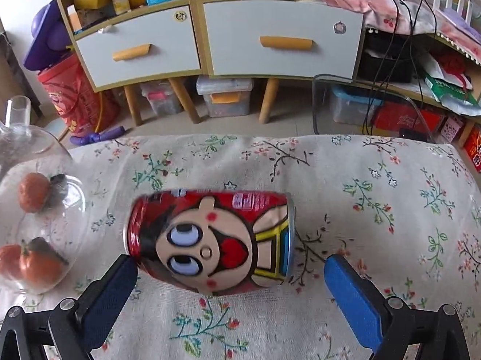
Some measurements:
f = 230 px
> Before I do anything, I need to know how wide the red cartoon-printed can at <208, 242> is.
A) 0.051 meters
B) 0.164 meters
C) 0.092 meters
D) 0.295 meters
A
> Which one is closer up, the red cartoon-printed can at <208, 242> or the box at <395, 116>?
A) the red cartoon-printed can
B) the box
A
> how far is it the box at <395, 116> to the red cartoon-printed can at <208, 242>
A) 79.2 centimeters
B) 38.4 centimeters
A
